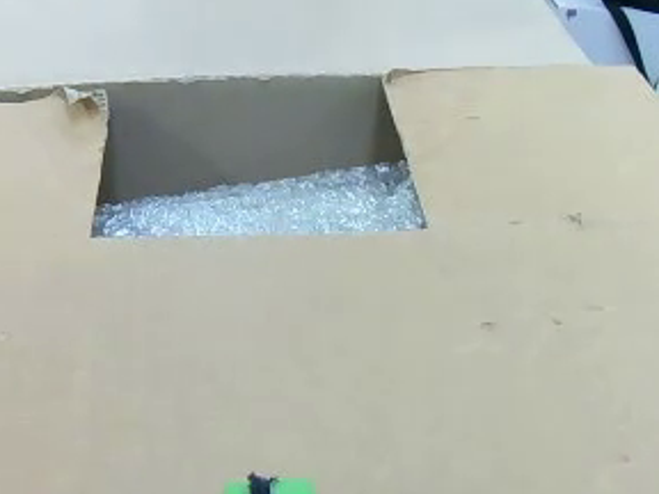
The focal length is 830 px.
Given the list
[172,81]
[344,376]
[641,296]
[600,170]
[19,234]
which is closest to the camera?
[344,376]

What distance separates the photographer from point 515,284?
0.745 ft

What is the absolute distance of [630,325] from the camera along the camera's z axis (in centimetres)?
21.7

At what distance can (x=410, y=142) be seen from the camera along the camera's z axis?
0.307 meters

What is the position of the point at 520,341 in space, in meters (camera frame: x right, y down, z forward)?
(0.050, 0.024, 0.211)

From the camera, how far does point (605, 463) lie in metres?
0.183

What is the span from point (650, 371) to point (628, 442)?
0.025 m

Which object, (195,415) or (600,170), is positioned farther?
(600,170)

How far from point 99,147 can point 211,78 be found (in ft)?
0.203

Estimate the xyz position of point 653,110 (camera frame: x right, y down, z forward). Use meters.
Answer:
(0.137, -0.058, 0.330)

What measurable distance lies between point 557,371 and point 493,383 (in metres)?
0.018

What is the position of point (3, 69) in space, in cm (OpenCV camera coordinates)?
(-14.2, -8.1, 34.2)

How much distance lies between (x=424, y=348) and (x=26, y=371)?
9.9cm

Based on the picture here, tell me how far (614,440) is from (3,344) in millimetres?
154

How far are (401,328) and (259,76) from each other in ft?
0.556

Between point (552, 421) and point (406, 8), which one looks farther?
point (406, 8)

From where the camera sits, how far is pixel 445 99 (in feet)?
1.096

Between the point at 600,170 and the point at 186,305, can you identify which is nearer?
the point at 186,305

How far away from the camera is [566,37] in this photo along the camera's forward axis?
0.394 meters

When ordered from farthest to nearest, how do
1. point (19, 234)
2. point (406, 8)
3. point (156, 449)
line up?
point (406, 8), point (19, 234), point (156, 449)

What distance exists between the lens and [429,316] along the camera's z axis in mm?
215

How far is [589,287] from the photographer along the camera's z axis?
0.228m

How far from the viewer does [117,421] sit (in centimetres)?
18.1
